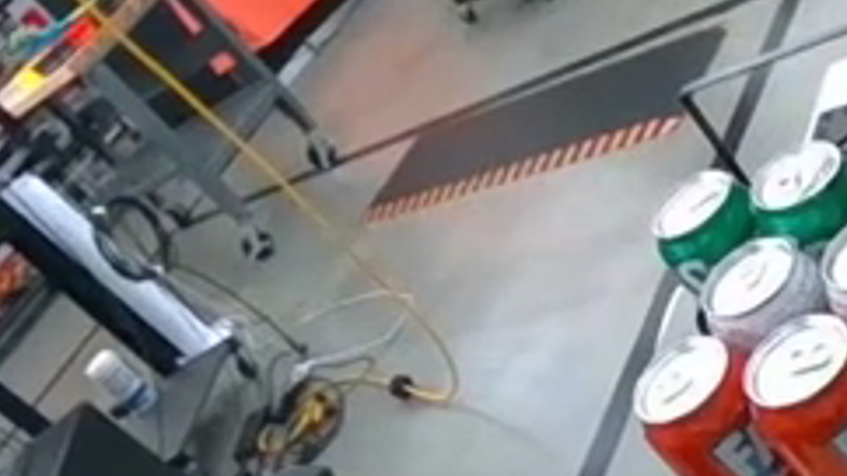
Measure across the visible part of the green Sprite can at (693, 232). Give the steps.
Physical span ≈ 6.3 cm
Opposite edges: (665, 262), (741, 185)
Apparent span = √((741 - 665)² + (262 - 185)²) = 108 px
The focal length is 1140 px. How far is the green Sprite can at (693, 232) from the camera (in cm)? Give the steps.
Depth = focal length · physical span / apparent span = 1140 · 6.3 / 108 = 66.5 cm
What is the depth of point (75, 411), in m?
2.578
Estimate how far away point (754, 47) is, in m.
3.091
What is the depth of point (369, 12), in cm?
579.6
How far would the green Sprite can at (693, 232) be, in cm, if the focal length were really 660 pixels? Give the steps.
Depth = focal length · physical span / apparent span = 660 · 6.3 / 108 = 38.5 cm
